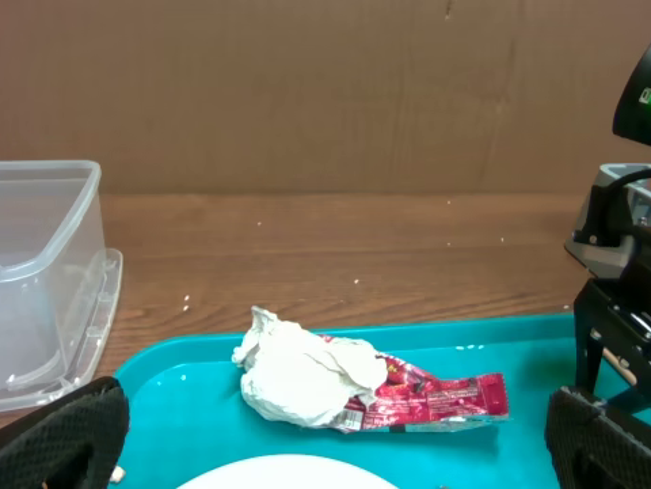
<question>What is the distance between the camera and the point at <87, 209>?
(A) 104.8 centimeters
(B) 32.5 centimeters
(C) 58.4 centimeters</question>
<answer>B</answer>
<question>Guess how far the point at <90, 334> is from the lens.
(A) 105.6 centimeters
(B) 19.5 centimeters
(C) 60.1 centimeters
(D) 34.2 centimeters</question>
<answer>D</answer>
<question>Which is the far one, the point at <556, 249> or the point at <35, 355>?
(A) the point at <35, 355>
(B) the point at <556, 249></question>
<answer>B</answer>
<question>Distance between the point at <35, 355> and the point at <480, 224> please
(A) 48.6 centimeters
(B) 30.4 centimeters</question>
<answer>A</answer>
